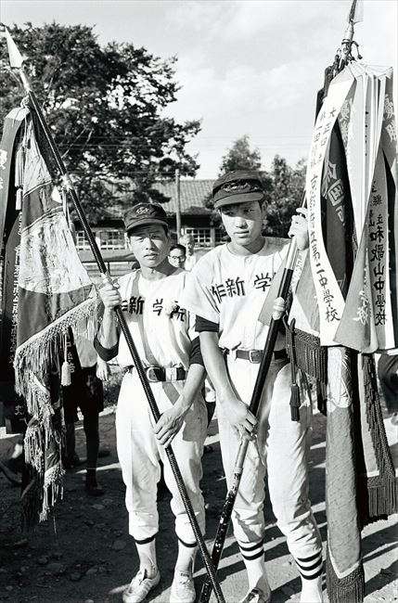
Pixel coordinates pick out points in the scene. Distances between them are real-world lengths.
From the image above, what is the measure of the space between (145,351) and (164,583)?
1.49m

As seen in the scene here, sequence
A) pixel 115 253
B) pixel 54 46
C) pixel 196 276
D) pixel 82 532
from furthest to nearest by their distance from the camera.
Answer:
pixel 115 253 > pixel 54 46 > pixel 82 532 > pixel 196 276

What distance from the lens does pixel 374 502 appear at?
112 inches

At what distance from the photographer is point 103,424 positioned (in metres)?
7.09

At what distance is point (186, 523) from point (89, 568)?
92 centimetres

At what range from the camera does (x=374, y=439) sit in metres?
2.85

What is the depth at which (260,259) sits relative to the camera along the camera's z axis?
318cm

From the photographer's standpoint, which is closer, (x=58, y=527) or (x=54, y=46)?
(x=58, y=527)

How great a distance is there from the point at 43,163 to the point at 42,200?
0.23 metres

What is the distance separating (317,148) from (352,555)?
203 centimetres

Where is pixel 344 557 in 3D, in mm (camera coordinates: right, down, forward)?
(723, 1269, 2822)

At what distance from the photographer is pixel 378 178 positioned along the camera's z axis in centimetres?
279

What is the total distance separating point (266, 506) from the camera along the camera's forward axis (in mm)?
4848

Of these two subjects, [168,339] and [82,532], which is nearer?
[168,339]

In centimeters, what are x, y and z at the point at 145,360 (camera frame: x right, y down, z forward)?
(-32, 35, 340)

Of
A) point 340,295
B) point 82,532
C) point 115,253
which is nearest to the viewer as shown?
point 340,295

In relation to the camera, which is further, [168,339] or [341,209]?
[168,339]

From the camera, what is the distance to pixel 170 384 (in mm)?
3402

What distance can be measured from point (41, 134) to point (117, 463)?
343 centimetres

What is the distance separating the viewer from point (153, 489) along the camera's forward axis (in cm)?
344

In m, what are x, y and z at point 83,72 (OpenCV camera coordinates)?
(-5.67, -11.18, 27.78)

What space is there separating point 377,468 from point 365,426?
22cm

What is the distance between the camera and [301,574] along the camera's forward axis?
131 inches
